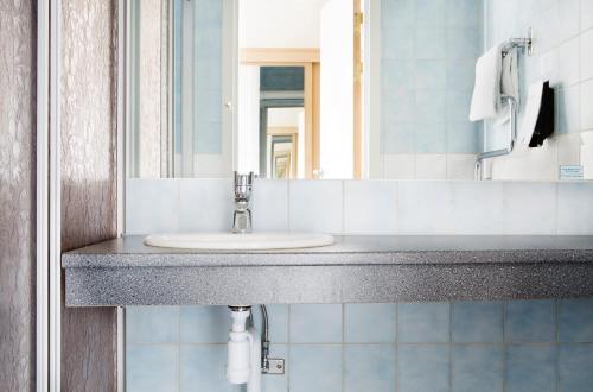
How far does the white ceramic sink basin lie from the point of view of this shot? Round it. Say it as you would aloud.
one hundred ninety-five centimetres
Need depth of the chrome faucet from the camera. Round it. Say it as you would aloud.
two hundred twelve centimetres
The chrome faucet: how long? Round it. Say it as you would aloud.
seventeen centimetres
I want to know how far the chrome faucet @ (242, 203) is from the white ceramic sink basin @ (240, 240). Round it. Say it as you would aloud.
nineteen centimetres
Longest visible extent of the white ceramic sink basin? Round it. Say it as you would aloud.
forty-eight centimetres
